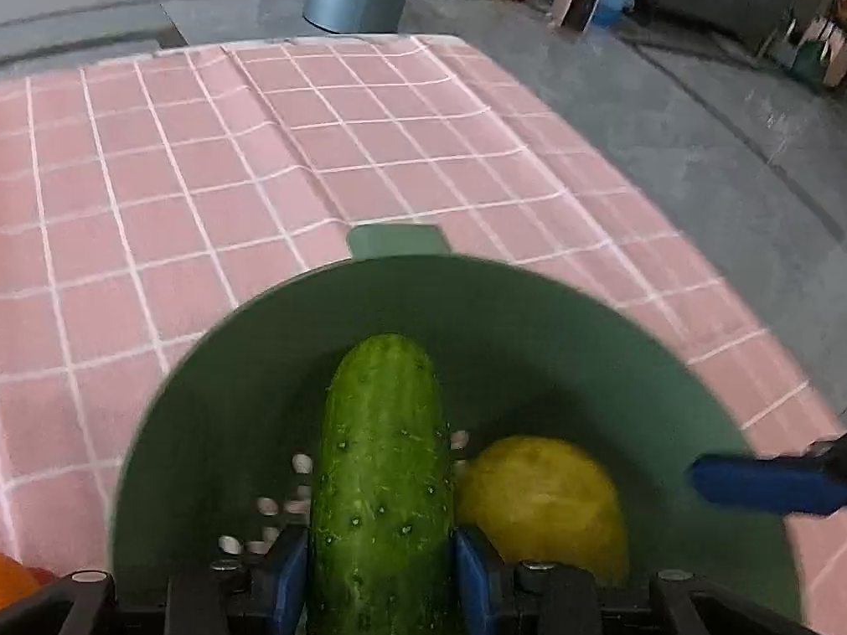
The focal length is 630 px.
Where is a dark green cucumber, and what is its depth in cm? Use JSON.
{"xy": [382, 629], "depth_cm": 12.8}
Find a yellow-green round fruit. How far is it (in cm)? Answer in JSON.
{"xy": [540, 497], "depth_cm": 17.6}
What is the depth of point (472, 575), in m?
0.12
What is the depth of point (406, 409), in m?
0.16
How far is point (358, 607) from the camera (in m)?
0.13
